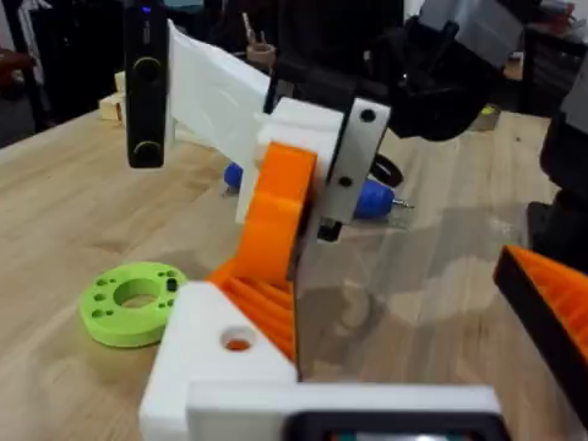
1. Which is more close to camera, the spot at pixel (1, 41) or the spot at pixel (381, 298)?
the spot at pixel (381, 298)
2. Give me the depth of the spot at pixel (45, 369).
32.9 cm
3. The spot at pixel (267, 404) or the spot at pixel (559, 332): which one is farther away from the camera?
the spot at pixel (559, 332)
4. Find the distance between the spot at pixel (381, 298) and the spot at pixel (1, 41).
351.2 cm
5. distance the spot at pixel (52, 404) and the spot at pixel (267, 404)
29.3 cm
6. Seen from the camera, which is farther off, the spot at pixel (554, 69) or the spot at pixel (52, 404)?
the spot at pixel (554, 69)
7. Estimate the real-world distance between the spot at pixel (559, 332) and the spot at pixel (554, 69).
144.7 cm
